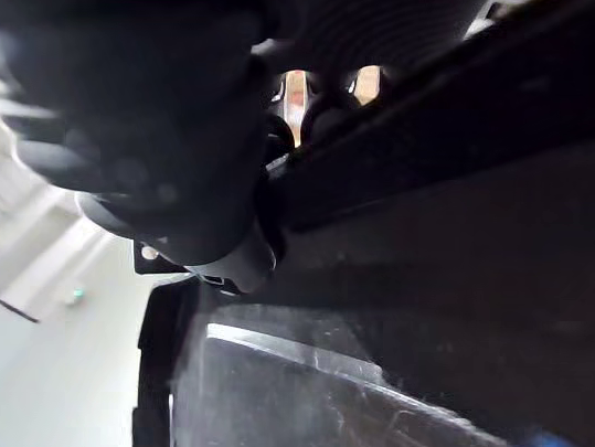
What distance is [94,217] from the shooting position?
0.213 feet

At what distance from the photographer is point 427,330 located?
0.091 metres

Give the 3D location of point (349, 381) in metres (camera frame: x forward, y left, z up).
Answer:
(0.109, -0.017, -0.052)

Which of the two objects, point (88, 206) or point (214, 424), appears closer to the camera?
point (88, 206)

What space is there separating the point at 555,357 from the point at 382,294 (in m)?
0.041

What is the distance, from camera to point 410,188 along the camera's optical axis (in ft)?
0.290

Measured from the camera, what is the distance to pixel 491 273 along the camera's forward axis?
0.081m

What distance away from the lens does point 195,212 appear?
0.226 ft

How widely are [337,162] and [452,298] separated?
1.77 inches

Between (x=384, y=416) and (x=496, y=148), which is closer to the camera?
(x=496, y=148)

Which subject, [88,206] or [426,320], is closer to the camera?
[88,206]

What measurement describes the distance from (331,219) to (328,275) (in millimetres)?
20

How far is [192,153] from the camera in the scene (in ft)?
0.188

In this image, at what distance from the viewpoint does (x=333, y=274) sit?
0.371 feet

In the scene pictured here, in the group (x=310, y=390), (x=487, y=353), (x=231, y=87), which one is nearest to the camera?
(x=231, y=87)

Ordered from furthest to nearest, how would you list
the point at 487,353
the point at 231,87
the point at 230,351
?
the point at 230,351
the point at 487,353
the point at 231,87

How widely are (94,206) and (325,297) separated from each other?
7.9cm

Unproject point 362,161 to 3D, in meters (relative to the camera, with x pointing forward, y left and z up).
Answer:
(0.087, -0.016, 0.015)

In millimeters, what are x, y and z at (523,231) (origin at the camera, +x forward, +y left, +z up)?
(77, -48, -2)

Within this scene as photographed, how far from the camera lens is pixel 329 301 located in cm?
11.5

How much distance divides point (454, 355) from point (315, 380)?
0.174 feet

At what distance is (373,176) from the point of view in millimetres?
89
